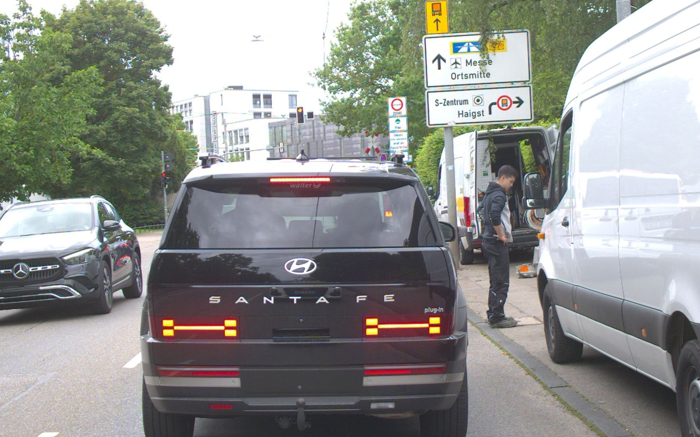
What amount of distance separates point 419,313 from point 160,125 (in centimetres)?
5456

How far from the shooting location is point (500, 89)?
78.5 feet

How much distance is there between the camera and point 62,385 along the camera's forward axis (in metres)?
10.2

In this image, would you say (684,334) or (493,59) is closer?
(684,334)

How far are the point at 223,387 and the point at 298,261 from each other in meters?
0.76

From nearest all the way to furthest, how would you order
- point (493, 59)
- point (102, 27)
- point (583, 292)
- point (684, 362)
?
1. point (684, 362)
2. point (583, 292)
3. point (493, 59)
4. point (102, 27)

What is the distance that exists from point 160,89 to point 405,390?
179ft

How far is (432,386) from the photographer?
22.0ft

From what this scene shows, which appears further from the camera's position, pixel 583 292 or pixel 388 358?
pixel 583 292

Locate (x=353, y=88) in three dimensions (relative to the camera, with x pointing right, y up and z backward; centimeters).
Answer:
(16, 642, -6365)

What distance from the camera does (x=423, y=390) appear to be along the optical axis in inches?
263

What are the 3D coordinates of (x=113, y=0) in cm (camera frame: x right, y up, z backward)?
(-1139, 1046, -6157)

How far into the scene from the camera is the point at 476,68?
78.7ft

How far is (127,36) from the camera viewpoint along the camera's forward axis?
196ft

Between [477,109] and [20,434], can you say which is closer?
[20,434]

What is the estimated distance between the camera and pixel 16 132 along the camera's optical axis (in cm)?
3462

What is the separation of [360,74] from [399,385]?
190 ft

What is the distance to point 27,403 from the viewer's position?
9.34 metres

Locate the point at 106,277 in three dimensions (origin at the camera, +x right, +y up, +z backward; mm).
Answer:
(-3206, -775, -16783)

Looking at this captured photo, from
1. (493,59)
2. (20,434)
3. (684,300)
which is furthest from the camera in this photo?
(493,59)

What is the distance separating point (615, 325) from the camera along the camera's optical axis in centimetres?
840

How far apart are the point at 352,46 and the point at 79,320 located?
4822 cm

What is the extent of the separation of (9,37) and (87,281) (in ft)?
69.8
